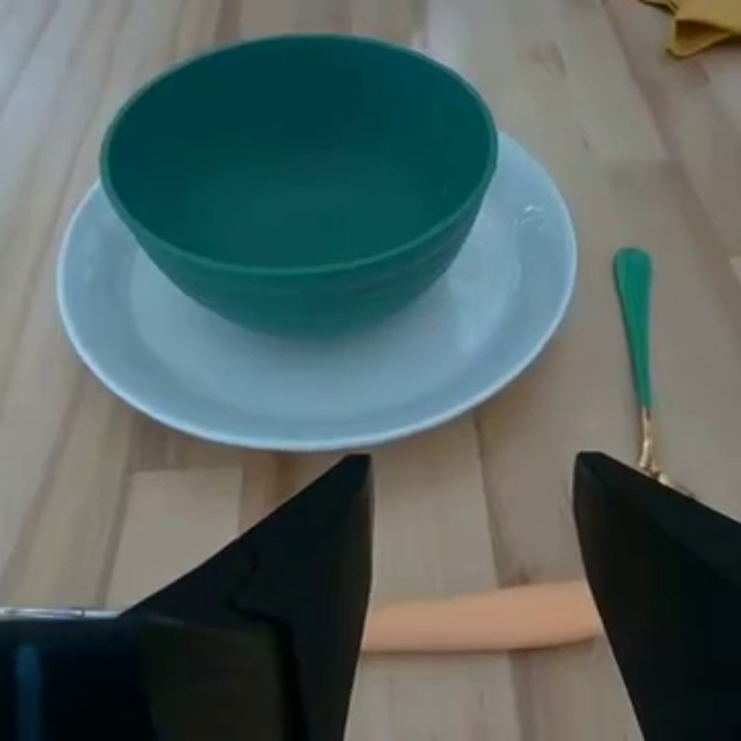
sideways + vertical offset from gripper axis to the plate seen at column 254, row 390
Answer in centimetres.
Move the gripper 7.9 centimetres left and 4.2 centimetres down.
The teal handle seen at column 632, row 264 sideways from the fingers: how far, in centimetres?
About 9.3 centimetres right.
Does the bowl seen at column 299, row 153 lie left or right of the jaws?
Left.
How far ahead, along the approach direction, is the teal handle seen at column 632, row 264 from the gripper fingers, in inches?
Roughly 9.1 inches.
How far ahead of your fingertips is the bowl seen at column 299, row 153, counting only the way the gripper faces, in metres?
Estimated 0.242 metres.
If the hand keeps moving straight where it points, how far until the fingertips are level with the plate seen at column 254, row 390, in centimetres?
15.7 centimetres in the pointing direction.
